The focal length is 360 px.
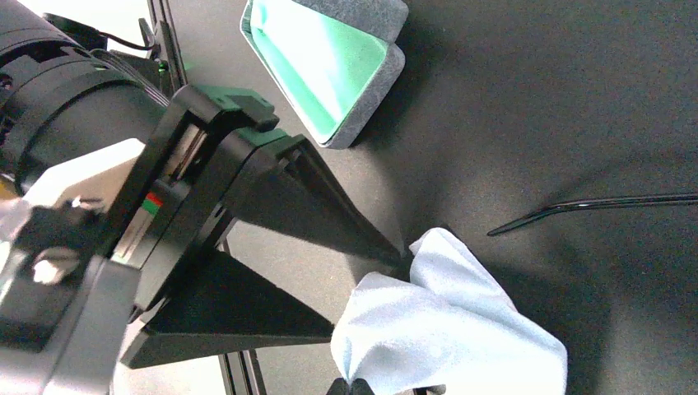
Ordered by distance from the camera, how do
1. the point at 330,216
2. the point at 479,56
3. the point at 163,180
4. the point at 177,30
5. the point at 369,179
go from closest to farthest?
1. the point at 163,180
2. the point at 330,216
3. the point at 479,56
4. the point at 369,179
5. the point at 177,30

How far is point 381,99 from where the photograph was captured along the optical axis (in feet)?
0.62

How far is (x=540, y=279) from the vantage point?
0.14 m

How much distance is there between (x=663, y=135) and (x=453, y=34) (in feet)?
0.30

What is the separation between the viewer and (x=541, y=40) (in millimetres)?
138

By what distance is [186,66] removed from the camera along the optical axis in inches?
16.58

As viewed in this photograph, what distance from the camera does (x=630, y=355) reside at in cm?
11.5

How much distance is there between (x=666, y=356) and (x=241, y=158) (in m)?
0.14

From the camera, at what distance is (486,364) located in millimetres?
119

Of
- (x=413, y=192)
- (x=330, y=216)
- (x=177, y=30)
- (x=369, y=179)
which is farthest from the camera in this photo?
(x=177, y=30)

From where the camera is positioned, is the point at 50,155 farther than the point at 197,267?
No

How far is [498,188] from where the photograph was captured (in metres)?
0.15

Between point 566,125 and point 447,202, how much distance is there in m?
0.06

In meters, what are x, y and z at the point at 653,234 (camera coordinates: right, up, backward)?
(0.098, -0.011, -0.112)

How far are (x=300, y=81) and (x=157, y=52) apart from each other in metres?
0.34

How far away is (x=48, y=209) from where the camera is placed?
3.02 inches

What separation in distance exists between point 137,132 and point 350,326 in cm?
9.0

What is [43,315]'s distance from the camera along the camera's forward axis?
6.2 centimetres

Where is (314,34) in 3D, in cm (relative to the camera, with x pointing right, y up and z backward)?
(-2.1, 10.9, -23.7)

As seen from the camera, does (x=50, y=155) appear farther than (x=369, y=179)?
No

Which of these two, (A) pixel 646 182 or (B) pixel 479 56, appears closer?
(A) pixel 646 182

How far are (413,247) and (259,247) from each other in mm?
149

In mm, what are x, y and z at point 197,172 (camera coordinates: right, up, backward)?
(-43, 8, -103)
